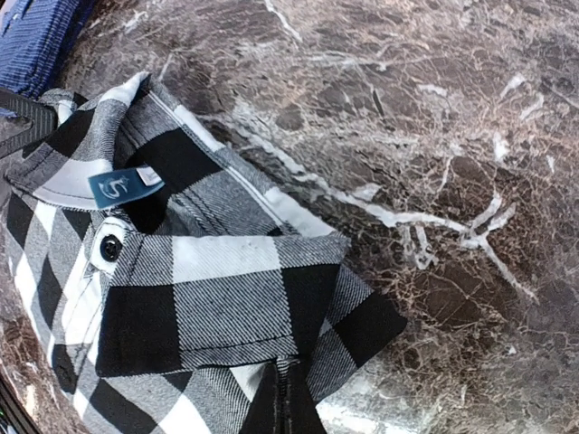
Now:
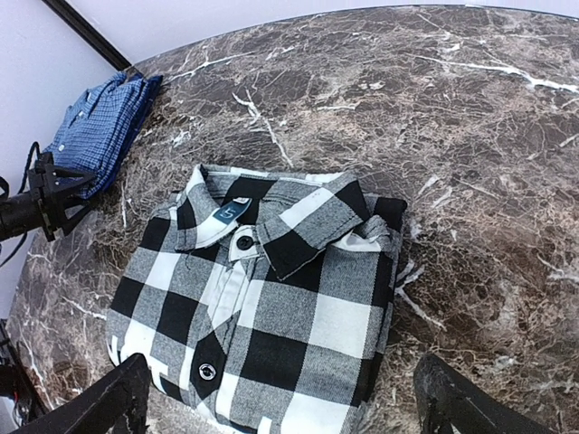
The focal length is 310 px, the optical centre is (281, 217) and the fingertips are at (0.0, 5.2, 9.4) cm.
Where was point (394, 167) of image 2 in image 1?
[462, 54]
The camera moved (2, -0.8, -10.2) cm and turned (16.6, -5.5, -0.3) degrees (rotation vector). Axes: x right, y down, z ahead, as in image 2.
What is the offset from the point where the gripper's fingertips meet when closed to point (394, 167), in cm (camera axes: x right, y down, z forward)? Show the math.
Match in image 1: (462, 54)
Lens distortion: too large to triangulate
Depth by eye ~ 25.0 cm
Right of the camera ~ 9.7 cm
Down from the camera ~ -4.2 cm
From the fingertips = (right, down, depth) - fingertips = (9.7, -4.2, 25.0) - (0.0, 5.2, 9.4) = (9.7, -9.4, 15.6) cm
Would the fingertips close on that exact spot? no
